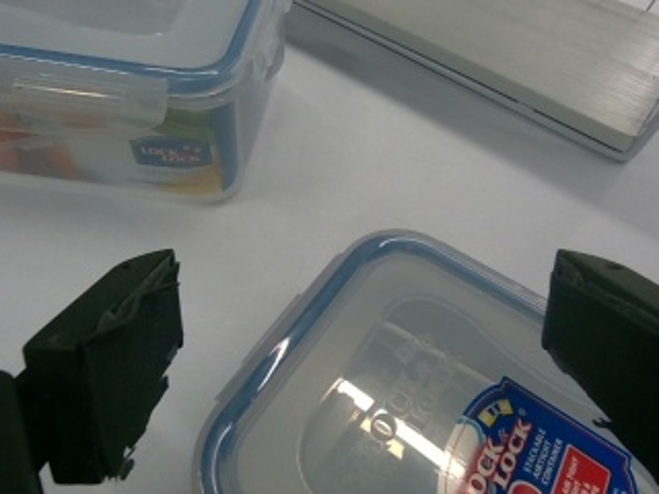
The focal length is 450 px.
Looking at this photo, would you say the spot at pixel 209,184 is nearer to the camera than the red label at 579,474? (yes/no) No.
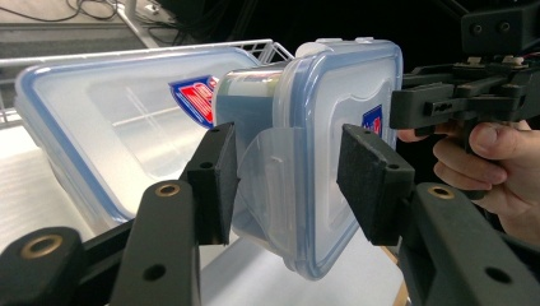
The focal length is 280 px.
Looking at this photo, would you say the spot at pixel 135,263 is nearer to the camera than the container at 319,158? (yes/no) Yes.
